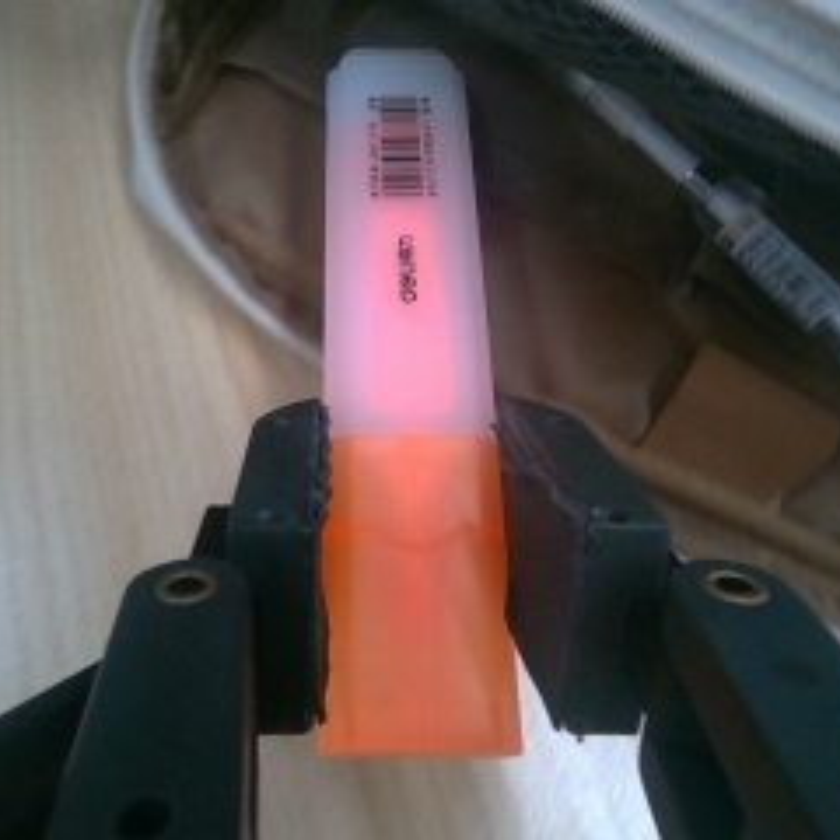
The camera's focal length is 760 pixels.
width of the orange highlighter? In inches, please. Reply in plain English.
Approximately 0.8 inches.
